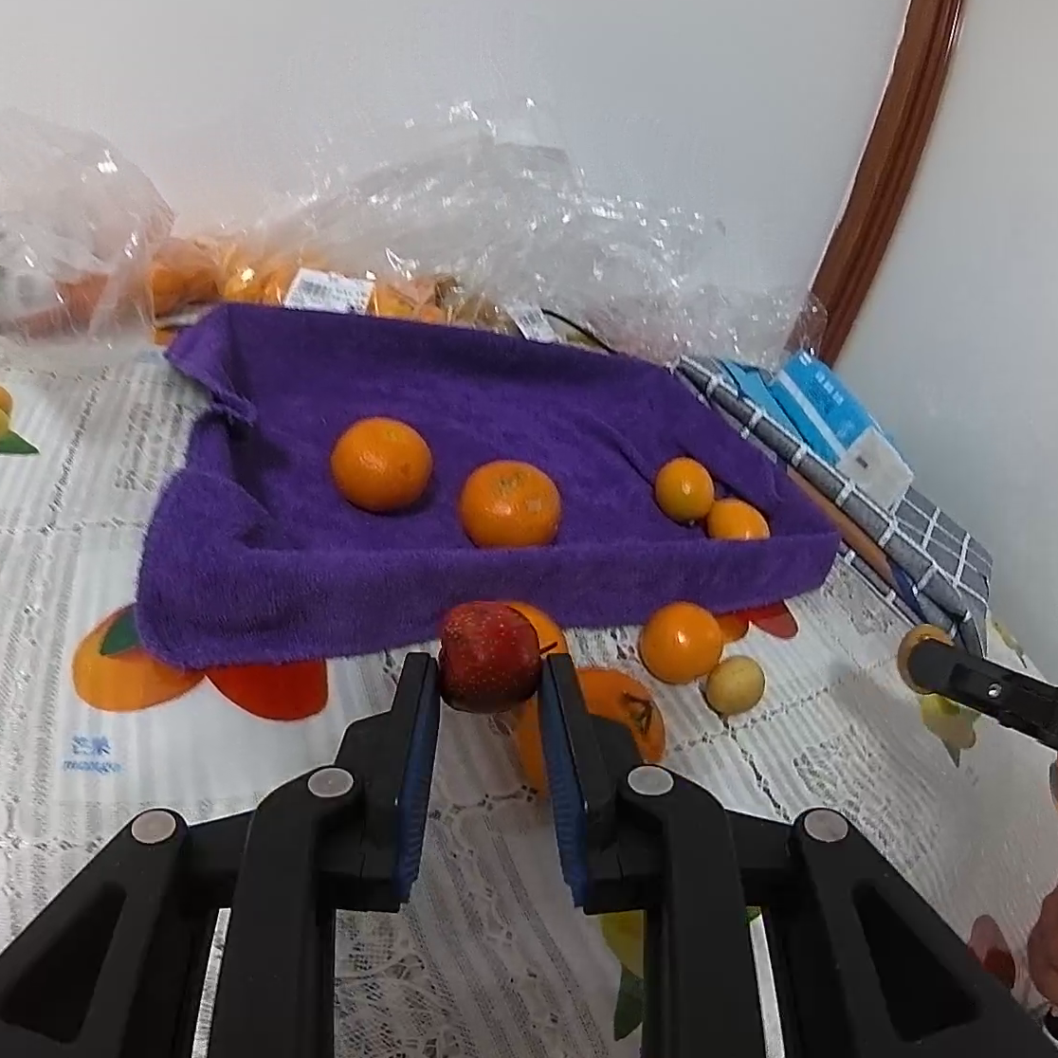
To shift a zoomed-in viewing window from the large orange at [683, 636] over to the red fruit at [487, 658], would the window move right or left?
left
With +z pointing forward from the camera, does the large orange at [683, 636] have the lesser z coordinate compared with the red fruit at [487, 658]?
no
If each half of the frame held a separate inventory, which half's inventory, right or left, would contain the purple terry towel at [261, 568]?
left
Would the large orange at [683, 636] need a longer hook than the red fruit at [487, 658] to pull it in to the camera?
yes
